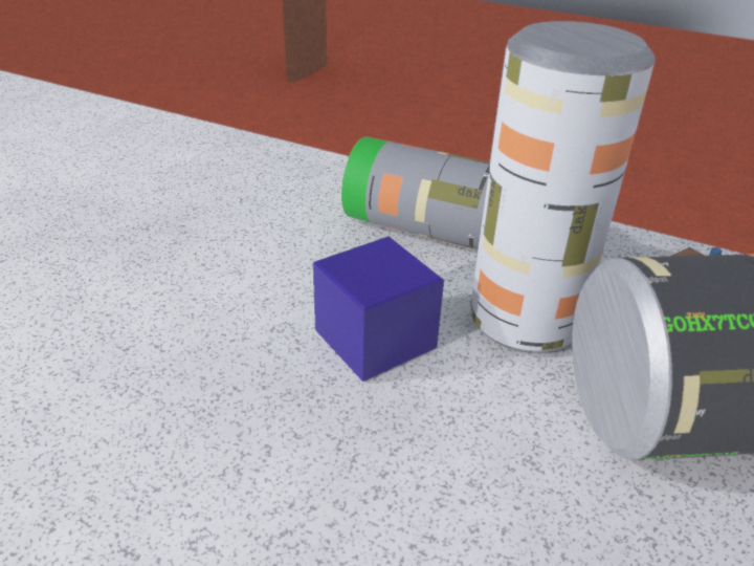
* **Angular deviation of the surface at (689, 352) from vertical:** 44°
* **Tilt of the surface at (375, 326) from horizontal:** 90°
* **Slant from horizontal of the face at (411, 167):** 31°
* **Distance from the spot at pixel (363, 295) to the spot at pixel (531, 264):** 7.0 centimetres
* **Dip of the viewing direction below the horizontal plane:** 36°
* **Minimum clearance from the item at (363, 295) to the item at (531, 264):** 2.3 centimetres
